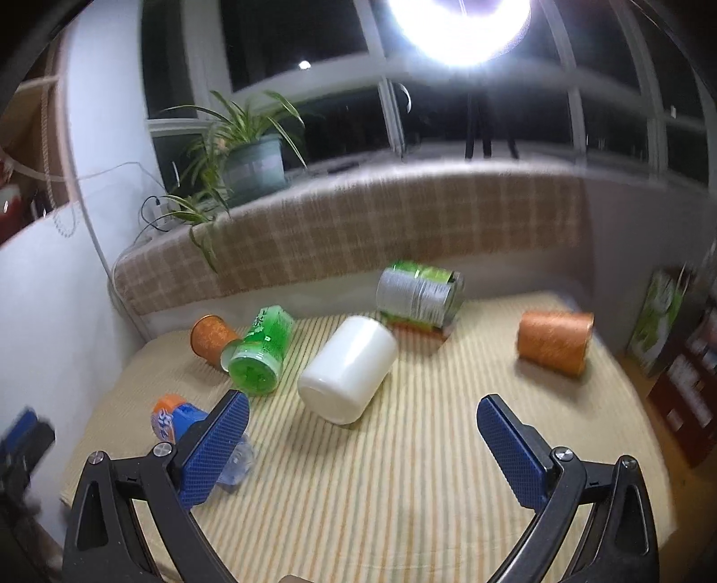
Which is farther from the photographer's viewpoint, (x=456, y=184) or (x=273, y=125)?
(x=273, y=125)

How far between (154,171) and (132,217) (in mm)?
176

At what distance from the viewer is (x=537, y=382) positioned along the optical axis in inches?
9.78

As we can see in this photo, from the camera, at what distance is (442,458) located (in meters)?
0.21

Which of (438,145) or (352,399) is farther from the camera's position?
(438,145)

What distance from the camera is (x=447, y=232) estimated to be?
36.7 cm

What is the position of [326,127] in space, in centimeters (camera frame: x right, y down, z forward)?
(-13.8, -73.6, 92.9)

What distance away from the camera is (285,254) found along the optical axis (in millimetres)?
401

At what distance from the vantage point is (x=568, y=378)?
0.24m

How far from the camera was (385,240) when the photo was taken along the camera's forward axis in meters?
0.38

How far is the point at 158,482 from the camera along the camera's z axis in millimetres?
48

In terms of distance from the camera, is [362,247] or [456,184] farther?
[362,247]

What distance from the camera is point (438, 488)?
0.19 metres

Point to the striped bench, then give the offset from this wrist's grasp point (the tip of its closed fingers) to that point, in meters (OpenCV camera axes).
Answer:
(403, 493), offset (0.036, 0.117, 0.063)

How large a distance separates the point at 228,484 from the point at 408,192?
0.40m

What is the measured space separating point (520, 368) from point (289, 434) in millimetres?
265

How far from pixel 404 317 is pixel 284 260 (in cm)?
20.1

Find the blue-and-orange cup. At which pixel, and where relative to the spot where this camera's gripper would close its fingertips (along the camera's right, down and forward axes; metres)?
(179, 417), offset (-0.185, 0.073, 0.093)

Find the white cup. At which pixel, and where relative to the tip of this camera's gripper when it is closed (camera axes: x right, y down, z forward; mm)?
(347, 370), offset (-12, 18, 116)

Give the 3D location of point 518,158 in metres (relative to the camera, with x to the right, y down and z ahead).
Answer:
(0.267, -0.255, 0.356)
